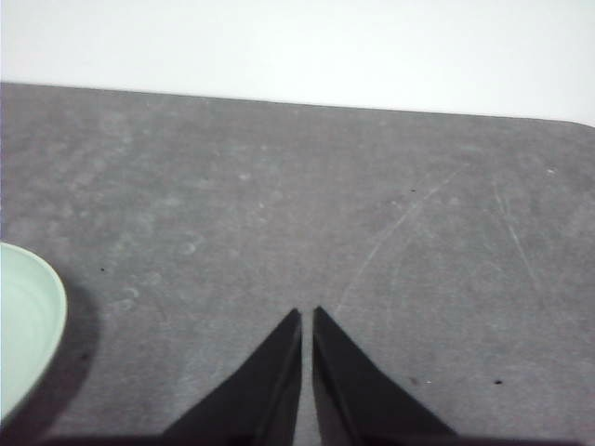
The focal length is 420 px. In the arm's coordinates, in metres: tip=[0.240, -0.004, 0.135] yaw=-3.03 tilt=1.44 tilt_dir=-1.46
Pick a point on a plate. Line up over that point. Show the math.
Plate: at (28, 325)
Spot straight below the gripper: below the picture
Offset right in the picture ~ -0.174 m
Offset up in the picture ~ 0.109 m
Picture right, in the arm's axes = (cos(yaw), sin(yaw)) = (cos(-3.03), sin(-3.03)) = (-0.994, -0.111)
Picture up, in the arm's axes = (-sin(yaw), cos(yaw)) = (0.111, -0.994)
Move = offset right * picture right + offset up * picture up = -0.174 * (-0.994, -0.111) + 0.109 * (0.111, -0.994) = (0.185, -0.089) m
Goal = tip + move = (0.240, -0.004) + (0.185, -0.089) = (0.425, -0.093) m
Length of the move = sqrt(0.185**2 + (-0.089)**2) = 0.205 m
Lined up before moving (within 0.02 m)? 0.205 >= 0.02, so no
